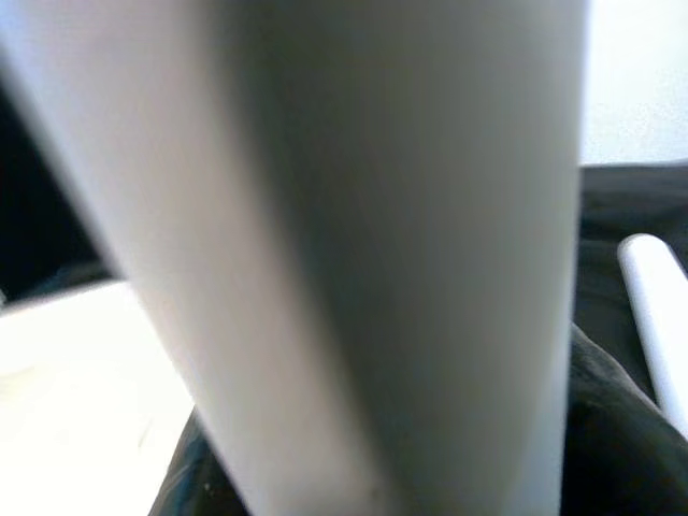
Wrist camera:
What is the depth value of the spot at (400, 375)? It's roughly 5.2 centimeters from the lens.
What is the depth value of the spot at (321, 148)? It's roughly 4.6 centimeters from the lens.
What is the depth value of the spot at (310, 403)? It's roughly 5.4 centimeters from the lens.
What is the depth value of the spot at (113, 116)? It's roughly 4.8 centimeters from the lens.
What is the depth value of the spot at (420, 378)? It's roughly 5.3 centimeters from the lens.
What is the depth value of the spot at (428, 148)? It's roughly 4.6 centimeters from the lens.
